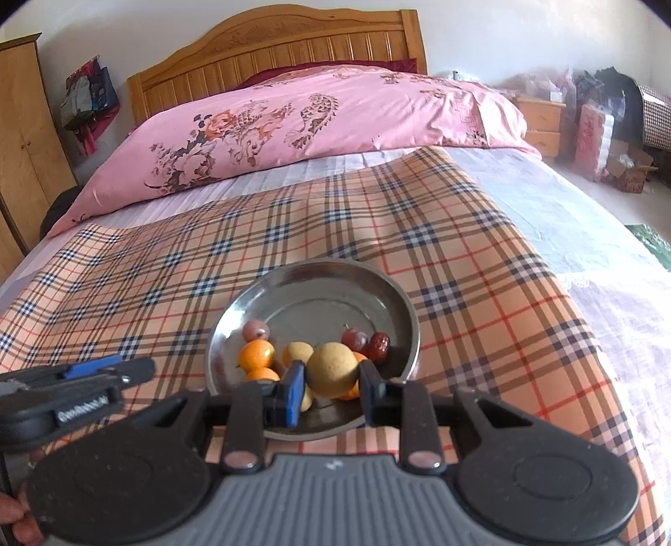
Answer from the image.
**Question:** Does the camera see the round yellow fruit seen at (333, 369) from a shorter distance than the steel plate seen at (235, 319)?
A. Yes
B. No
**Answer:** A

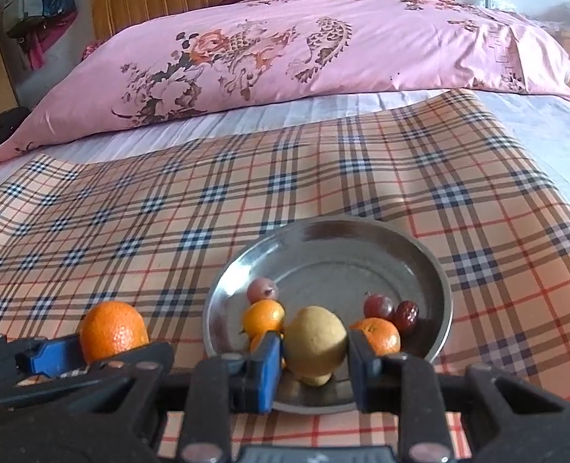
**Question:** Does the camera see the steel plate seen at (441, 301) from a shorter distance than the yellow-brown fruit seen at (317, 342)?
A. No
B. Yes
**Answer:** A

